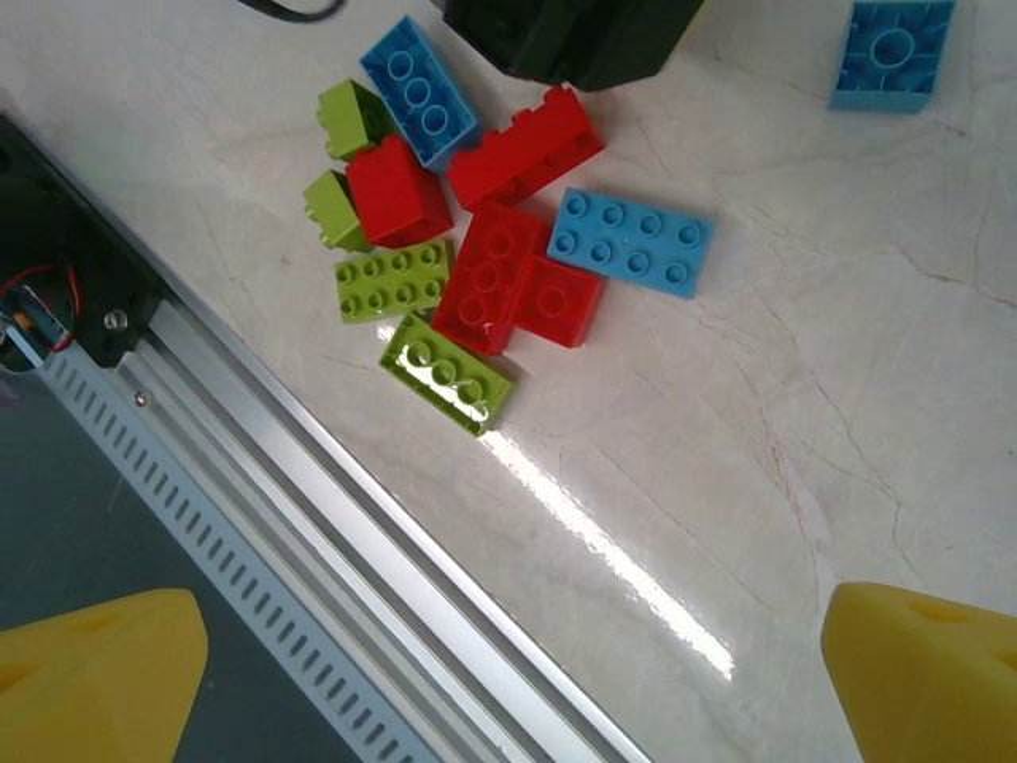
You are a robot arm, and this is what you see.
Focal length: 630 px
End to end, the blue brick seen at x=652, y=247 spans about 0.06 m.
The estimated distance from the blue brick seen at x=652, y=247 to the blue lego seen at x=895, y=40 is 0.11 m.
Measured across, the blue brick seen at x=652, y=247 comes to 0.03 m.
